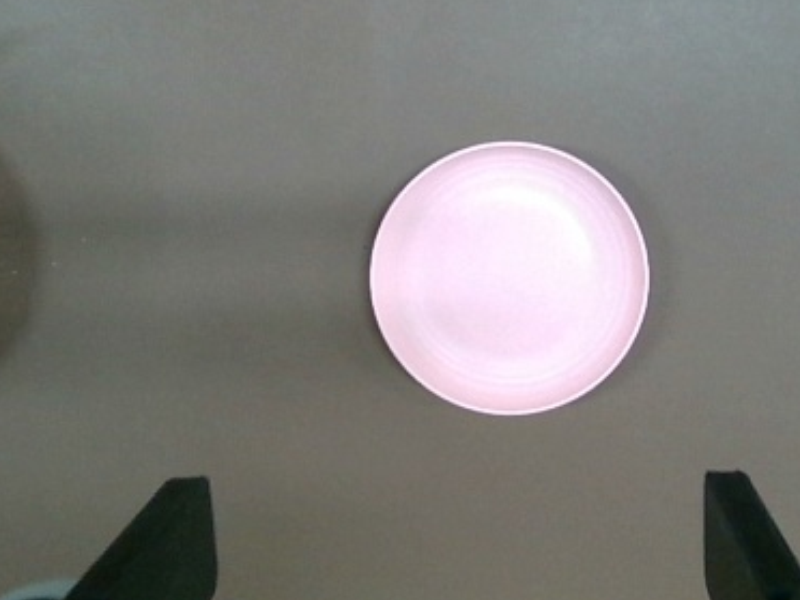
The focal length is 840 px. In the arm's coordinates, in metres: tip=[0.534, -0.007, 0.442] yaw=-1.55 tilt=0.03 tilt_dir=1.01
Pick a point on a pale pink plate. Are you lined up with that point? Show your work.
Pale pink plate: at (506, 259)
Going straight down, the gripper lands at: (510, 211)
Error right in the image ~ -0.004 m
Error up in the image ~ -0.034 m
Image right, in the arm's axes = (cos(yaw), sin(yaw)) = (cos(-1.55), sin(-1.55)) = (0.021, -1.000)
Image up, in the arm's axes = (-sin(yaw), cos(yaw)) = (1.000, 0.021)
Move = error right * image right + error up * image up = -0.004 * (0.021, -1.000) + (-0.034) * (1.000, 0.021) = (-0.034, 0.003) m
Target = tip + move = (0.534, -0.007) + (-0.034, 0.003) = (0.500, -0.004) m
Distance to move = sqrt((-0.034)**2 + 0.003**2) = 0.034 m
Lined up (within 0.02 m)? 0.034 >= 0.02, so no
